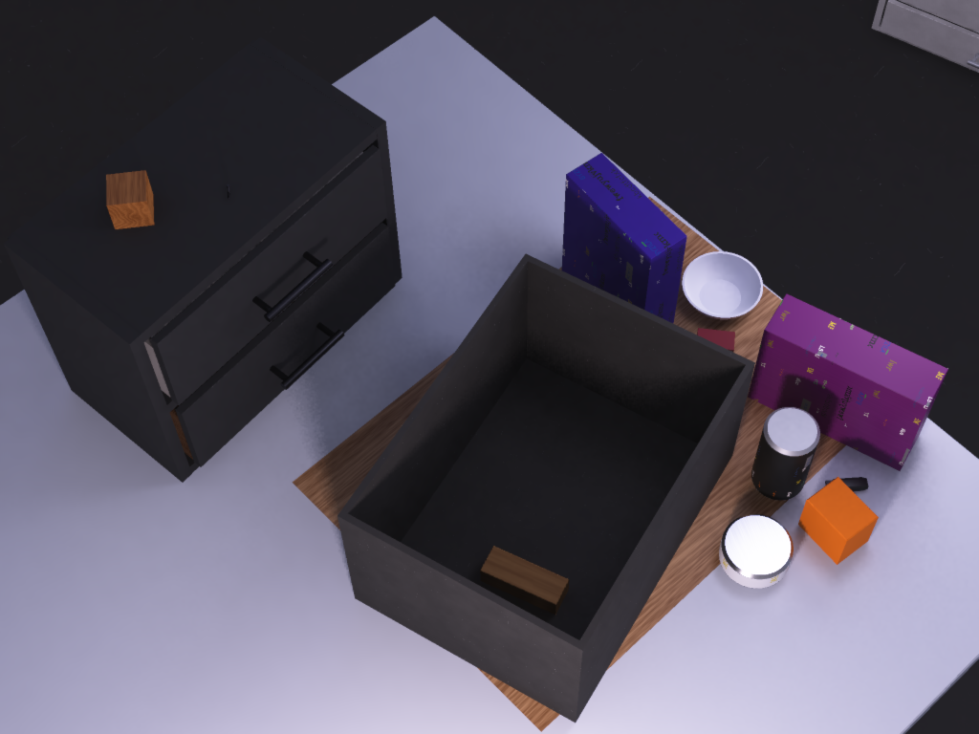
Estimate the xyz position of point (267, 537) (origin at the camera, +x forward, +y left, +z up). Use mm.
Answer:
(1929, 270, -207)

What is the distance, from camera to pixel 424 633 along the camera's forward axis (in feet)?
6.056

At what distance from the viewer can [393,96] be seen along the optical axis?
2298 millimetres

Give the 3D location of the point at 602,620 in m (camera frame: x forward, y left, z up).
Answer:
(1.644, -0.117, -0.263)

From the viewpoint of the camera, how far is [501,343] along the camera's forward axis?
1925 millimetres

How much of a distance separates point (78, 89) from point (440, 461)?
1929mm

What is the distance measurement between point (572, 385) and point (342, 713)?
0.512 metres

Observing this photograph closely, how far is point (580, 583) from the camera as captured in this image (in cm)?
188.9

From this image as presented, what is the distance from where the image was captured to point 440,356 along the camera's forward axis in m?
2.063

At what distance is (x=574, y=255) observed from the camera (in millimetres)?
2066

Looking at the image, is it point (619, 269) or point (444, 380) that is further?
point (619, 269)

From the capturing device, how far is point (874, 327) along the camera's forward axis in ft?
10.296

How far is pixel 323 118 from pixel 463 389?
0.358 meters

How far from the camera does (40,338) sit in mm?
2085

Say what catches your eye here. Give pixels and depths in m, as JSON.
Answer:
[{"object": "box", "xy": [845, 380], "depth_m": 1.879}, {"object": "bowl", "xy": [722, 285], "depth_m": 2.111}]

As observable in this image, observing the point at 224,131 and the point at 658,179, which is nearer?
the point at 224,131

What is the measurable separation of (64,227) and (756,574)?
2.913 ft

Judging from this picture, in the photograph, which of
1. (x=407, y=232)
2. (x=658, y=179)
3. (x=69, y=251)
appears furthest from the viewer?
(x=658, y=179)
